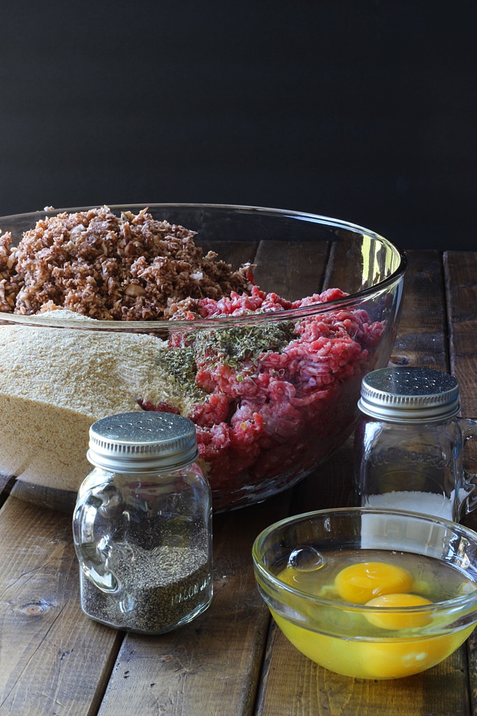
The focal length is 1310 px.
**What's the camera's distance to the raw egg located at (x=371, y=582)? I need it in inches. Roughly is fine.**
21

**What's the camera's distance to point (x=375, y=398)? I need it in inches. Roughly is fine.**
23

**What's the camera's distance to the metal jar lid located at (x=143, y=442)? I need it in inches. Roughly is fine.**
21

